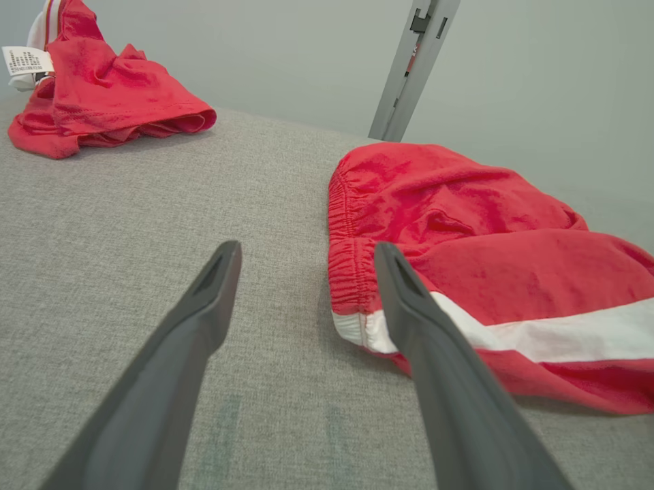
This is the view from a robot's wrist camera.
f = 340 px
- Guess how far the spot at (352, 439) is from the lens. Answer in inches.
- 6.0 in
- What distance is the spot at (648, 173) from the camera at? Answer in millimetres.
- 842 mm
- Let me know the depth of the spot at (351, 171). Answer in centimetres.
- 26.6 cm
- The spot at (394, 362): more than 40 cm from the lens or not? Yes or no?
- No
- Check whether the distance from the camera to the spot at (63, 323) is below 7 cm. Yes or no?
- No
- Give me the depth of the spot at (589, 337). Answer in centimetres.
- 20.2 cm
